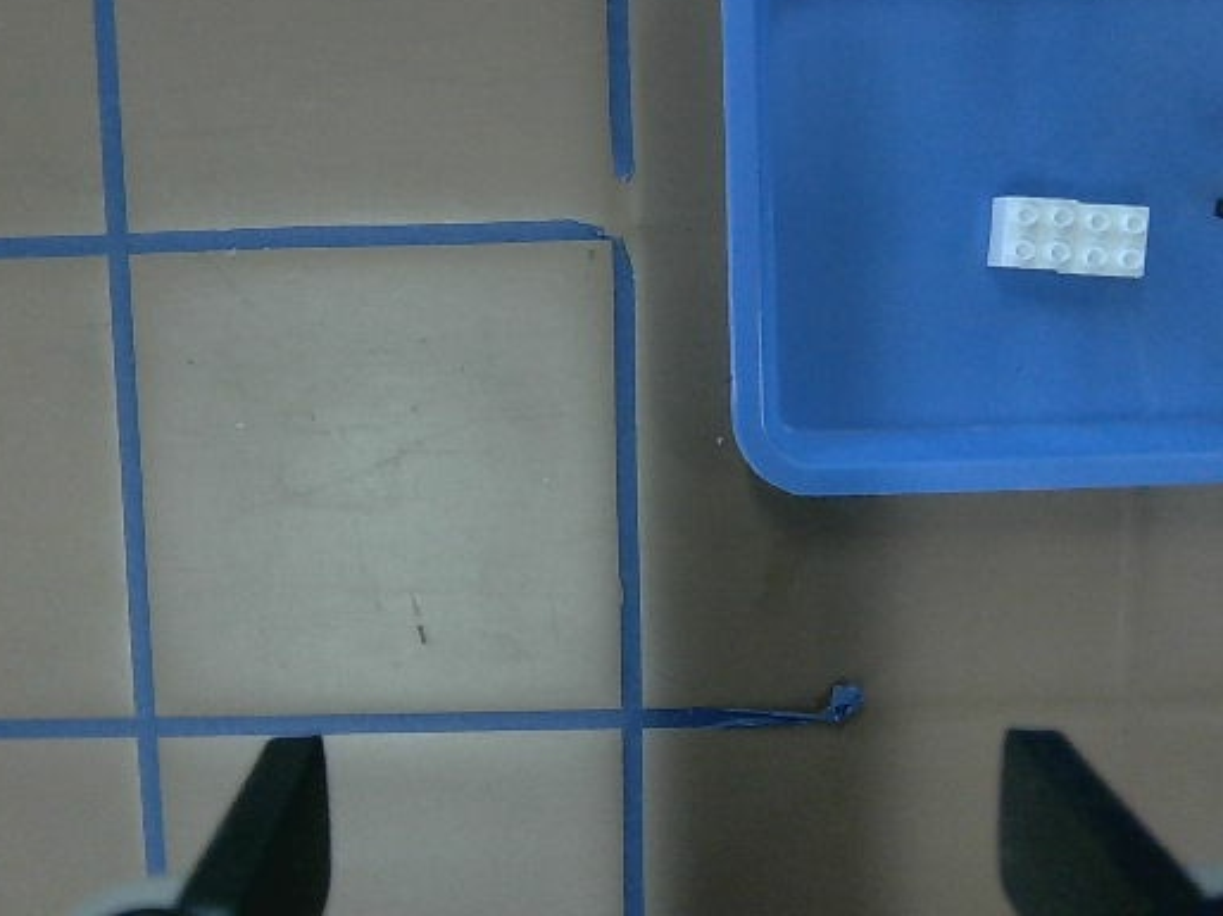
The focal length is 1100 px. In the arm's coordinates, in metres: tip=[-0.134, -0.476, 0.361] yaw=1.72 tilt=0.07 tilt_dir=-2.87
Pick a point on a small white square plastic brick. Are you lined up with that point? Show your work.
Small white square plastic brick: at (1098, 239)
Where the gripper would land: (624, 433)
Error right in the image ~ 0.215 m
Error up in the image ~ 0.086 m
Image right, in the arm's axes = (cos(yaw), sin(yaw)) = (cos(1.72), sin(1.72)) = (-0.149, 0.989)
Image up, in the arm's axes = (-sin(yaw), cos(yaw)) = (-0.989, -0.149)
Move = error right * image right + error up * image up = 0.215 * (-0.149, 0.989) + 0.086 * (-0.989, -0.149) = (-0.117, 0.200) m
New position = tip + move = (-0.134, -0.476) + (-0.117, 0.200) = (-0.251, -0.276) m
Length of the move = sqrt((-0.117)**2 + 0.200**2) = 0.232 m
Lined up (within 0.02 m)? 0.232 >= 0.02, so no
